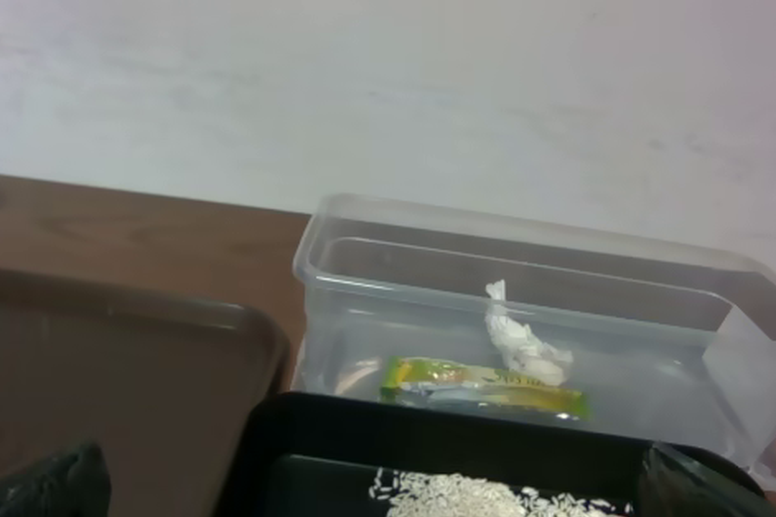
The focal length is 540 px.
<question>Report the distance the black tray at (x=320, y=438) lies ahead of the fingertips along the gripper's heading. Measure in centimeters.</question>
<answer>17.2 centimeters</answer>
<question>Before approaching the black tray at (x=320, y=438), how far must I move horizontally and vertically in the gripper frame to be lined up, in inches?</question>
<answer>1.0 inches left and 5.2 inches down</answer>
